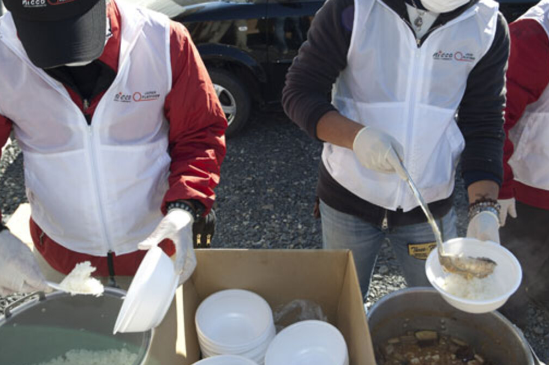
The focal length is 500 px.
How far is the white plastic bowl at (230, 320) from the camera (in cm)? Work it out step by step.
Edge pixels: (194, 323), (274, 323)
Actual span ≈ 24.4 cm
Apparent span = 274 - 194 = 80 px
Distance from the camera = focal length · actual span / apparent span = 500 · 24.4 / 80 = 152.5 cm
